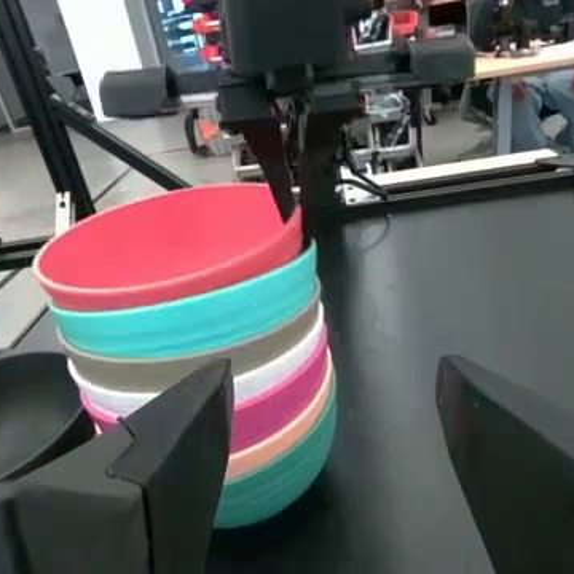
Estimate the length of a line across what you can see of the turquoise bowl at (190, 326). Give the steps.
Physical span ≈ 12.0 cm
Opposite edges: (71, 342), (315, 285)
Span in the image = √((315 - 71)² + (342 - 285)²) = 251 px
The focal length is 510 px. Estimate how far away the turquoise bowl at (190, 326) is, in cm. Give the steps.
Depth = focal length × physical span / span in the image = 510 × 12.0 / 251 = 24.4 cm
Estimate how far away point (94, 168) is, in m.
4.319
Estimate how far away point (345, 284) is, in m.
0.576
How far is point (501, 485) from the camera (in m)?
0.079
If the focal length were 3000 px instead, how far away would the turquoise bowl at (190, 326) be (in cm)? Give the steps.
Depth = focal length × physical span / span in the image = 3000 × 12.0 / 251 = 143.4 cm
